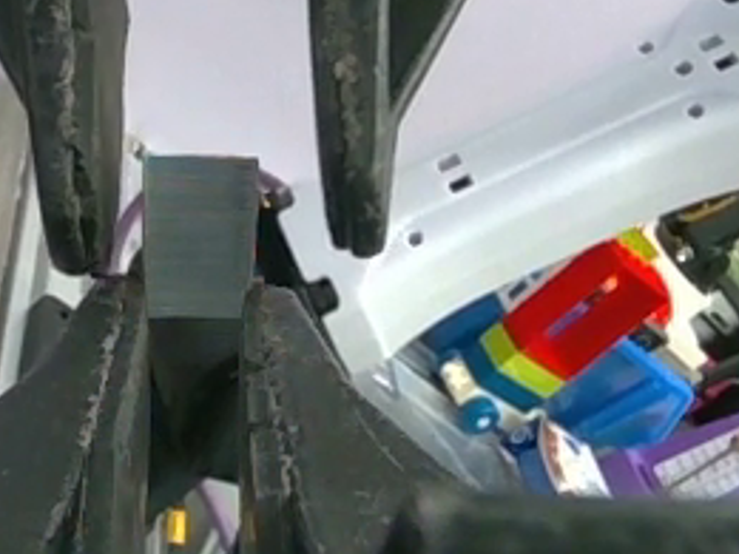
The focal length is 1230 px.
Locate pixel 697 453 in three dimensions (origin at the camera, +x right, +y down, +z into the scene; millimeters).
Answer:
(227, 122, 920)

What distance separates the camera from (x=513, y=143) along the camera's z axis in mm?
471

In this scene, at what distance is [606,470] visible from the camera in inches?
37.32

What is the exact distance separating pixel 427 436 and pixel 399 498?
0.774 metres

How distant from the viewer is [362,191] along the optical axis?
0.130 m

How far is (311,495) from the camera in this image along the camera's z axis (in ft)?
0.273

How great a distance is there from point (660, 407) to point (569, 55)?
1.074 ft

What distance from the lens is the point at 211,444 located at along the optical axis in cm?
14.1

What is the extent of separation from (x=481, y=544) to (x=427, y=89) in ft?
2.519

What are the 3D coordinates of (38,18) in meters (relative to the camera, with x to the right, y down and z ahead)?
(-0.036, -0.028, 0.129)

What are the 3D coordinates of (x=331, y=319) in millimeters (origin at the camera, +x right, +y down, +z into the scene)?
(-15, 15, 445)

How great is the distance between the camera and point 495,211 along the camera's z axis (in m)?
0.461

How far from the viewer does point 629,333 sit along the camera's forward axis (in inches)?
35.95

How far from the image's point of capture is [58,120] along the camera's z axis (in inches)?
5.00

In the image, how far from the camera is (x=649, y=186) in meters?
0.463
